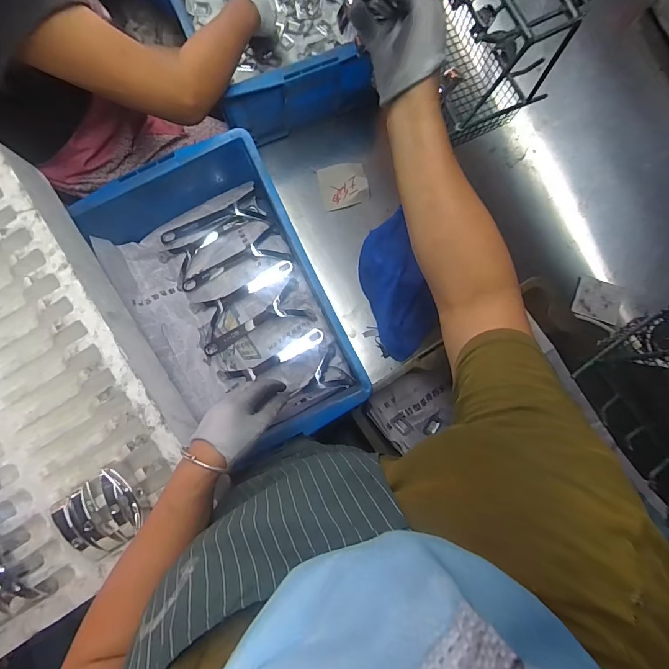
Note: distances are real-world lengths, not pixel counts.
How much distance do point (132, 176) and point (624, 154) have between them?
0.97 m

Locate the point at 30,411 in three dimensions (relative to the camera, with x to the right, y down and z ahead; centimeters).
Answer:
(-38.7, 9.8, 46.8)

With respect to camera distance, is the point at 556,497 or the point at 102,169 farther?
the point at 102,169

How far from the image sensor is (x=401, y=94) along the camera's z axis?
349mm

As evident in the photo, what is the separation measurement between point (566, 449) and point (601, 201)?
897 millimetres

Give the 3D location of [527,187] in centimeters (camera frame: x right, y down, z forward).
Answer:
(40.8, -31.0, 77.6)

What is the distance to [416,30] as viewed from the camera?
316 mm

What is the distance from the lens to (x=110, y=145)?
706 millimetres

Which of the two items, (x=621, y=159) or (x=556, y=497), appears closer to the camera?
(x=556, y=497)

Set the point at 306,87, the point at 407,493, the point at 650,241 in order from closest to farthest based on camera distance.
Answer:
1. the point at 407,493
2. the point at 306,87
3. the point at 650,241

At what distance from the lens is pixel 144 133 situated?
75.8cm

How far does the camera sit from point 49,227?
18.18 inches

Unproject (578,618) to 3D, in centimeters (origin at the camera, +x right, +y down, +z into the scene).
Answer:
(11.7, 13.7, 17.7)

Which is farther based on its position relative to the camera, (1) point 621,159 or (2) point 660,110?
(1) point 621,159

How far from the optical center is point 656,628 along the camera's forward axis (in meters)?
0.17

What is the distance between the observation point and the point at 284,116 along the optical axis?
72.3 centimetres

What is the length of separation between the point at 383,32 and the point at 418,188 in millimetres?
158

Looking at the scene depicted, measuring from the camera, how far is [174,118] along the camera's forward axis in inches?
22.92

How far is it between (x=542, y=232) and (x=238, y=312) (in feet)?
2.11

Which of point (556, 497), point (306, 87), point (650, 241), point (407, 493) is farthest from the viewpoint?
point (650, 241)

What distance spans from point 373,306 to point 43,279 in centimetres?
52.4

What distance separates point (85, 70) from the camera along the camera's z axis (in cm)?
48.5

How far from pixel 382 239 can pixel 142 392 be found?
0.50 m
